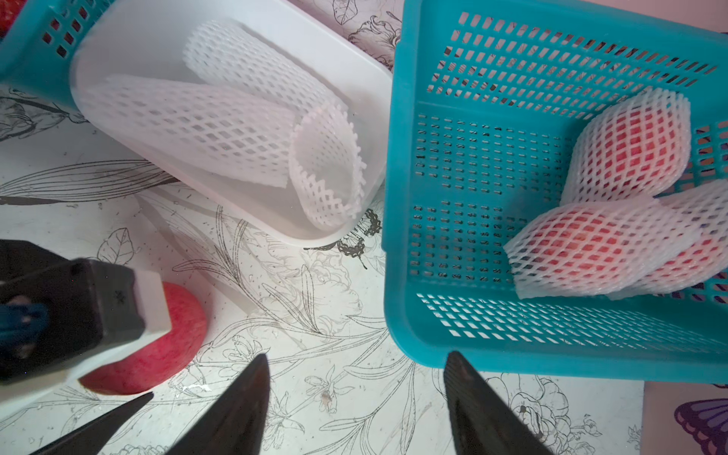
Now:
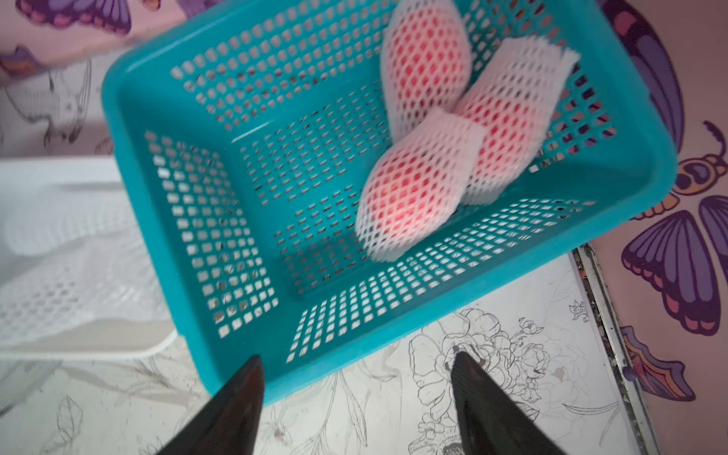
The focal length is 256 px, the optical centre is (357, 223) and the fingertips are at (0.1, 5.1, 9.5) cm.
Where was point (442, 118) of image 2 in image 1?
[664, 209]
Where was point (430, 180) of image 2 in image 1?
[635, 252]
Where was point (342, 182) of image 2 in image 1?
[494, 200]
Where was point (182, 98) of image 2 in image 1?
[440, 39]
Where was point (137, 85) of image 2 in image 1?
[434, 4]
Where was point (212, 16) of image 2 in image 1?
out of view
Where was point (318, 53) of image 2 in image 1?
[536, 83]
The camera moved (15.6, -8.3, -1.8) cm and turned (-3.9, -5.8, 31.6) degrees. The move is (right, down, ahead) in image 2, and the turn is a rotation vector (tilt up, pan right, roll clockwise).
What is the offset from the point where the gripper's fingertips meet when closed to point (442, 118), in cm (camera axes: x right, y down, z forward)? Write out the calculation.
Same point in image 1: (664, 209)
Lens distortion: small
Corrected for the turn = (664, 209) rotated by (3.9, 5.8, -31.6) degrees = (676, -5)
Parallax in x = 676 - 442 = 234 px
Pixels from centre = 676 - 357 = 319 px
Depth = (focal length × move right - pixels from centre × move ahead) / parallax = (256 × 15.6 - 319 × (-1.8)) / 234 = (3993.6 - (-574.2)) / 234 = 4567.8 / 234 = 19.5 cm
Right of the camera ≈ 6.5 cm
Down from the camera ≈ -7.4 cm
From the fingertips = (right, down, depth) - fingertips = (6.5, -7.4, 19.5) - (0.1, 5.1, 9.5) = (6.4, -12.5, 10.0) cm
Between the fingers? no
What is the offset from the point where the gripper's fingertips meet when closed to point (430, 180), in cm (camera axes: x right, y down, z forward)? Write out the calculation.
Same point in image 1: (635, 252)
Lens distortion: small
Corrected for the turn = (635, 252) rotated by (3.9, 5.8, -31.6) degrees = (667, 59)
Parallax in x = 667 - 430 = 237 px
Pixels from centre = 667 - 357 = 310 px
Depth = (focal length × move right - pixels from centre × move ahead) / parallax = (256 × 15.6 - 310 × (-1.8)) / 237 = (3993.6 - (-558)) / 237 = 4551.6 / 237 = 19.2 cm
Right of the camera ≈ 5.5 cm
Down from the camera ≈ -3.0 cm
From the fingertips = (right, down, depth) - fingertips = (5.5, -3.0, 19.2) - (0.1, 5.1, 9.5) = (5.4, -8.1, 9.7) cm
Between the fingers? no
